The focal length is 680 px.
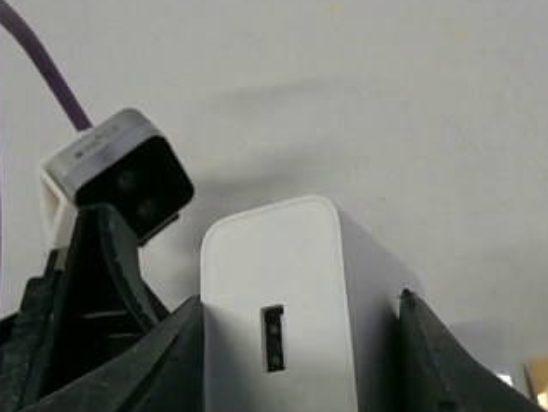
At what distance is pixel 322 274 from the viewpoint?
0.428 ft

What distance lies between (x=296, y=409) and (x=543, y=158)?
0.666 ft

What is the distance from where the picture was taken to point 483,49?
0.314 m

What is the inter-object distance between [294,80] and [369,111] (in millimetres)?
44

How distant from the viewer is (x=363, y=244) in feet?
0.466

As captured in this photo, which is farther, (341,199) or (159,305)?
(341,199)

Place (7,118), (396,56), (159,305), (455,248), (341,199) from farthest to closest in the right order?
(7,118)
(396,56)
(341,199)
(455,248)
(159,305)

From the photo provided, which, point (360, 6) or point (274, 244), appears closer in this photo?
point (274, 244)

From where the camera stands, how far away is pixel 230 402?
0.129 metres

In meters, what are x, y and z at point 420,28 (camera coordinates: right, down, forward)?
(0.072, -0.086, 0.331)

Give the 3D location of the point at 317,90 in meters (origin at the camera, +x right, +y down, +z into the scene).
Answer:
(0.022, -0.056, 0.335)

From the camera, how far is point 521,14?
315 mm

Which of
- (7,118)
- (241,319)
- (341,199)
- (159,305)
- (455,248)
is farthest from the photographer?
(7,118)

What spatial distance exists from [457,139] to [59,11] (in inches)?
10.15

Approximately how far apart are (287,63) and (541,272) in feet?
0.539

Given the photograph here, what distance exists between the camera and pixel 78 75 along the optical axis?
0.393m

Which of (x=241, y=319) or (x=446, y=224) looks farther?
(x=446, y=224)

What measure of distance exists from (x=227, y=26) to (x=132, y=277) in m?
0.207

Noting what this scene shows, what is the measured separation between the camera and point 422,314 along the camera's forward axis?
13.3 centimetres

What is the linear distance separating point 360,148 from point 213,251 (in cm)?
18.3

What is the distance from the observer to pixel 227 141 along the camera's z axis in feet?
1.117

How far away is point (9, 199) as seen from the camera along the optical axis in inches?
14.75

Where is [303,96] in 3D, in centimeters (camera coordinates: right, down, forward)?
(1.5, -5.4, 33.7)
